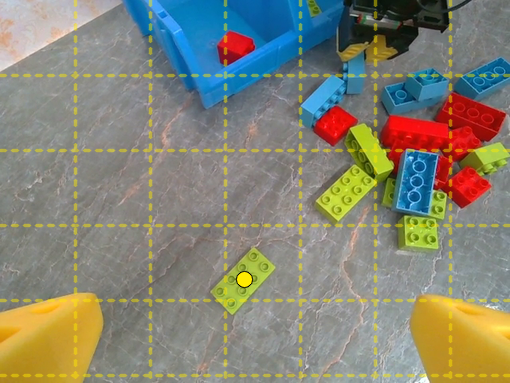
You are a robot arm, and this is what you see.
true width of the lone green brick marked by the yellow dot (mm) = 32
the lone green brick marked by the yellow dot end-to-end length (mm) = 64
